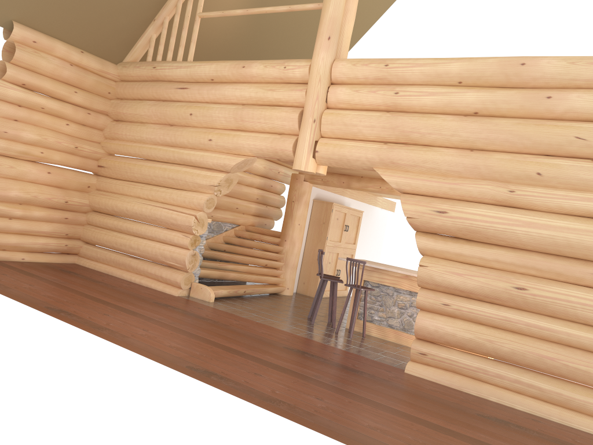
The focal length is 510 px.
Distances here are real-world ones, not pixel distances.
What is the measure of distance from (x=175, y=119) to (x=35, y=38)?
9.44 ft

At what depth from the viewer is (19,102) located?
9.52m

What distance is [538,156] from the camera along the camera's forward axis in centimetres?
662

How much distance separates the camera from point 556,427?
586 centimetres

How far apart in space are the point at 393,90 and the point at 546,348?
4.15 m

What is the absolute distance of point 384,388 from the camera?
20.1ft

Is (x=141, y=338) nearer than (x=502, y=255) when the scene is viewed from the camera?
Yes

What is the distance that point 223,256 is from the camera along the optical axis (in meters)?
11.6

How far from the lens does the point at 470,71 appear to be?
7135 millimetres

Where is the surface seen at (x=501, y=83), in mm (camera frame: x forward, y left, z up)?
(6998, -2798, 1890)

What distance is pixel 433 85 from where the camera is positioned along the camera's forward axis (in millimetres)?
7537

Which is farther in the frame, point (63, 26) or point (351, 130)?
point (63, 26)

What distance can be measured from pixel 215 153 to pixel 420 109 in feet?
12.6

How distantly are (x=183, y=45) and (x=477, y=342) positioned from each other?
7.89 metres

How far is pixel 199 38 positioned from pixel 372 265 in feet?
22.0

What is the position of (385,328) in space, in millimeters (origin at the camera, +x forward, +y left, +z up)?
(9111, -1587, -1885)

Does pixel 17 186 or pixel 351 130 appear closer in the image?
pixel 351 130

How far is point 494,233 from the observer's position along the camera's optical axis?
6.69 m

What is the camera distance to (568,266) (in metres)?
6.32

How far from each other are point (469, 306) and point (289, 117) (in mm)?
4168

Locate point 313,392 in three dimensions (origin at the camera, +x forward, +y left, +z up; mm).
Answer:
(5475, -176, -1812)

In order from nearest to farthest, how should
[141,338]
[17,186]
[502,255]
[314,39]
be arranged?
[141,338]
[502,255]
[17,186]
[314,39]

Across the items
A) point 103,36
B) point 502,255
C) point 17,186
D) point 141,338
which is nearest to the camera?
point 141,338
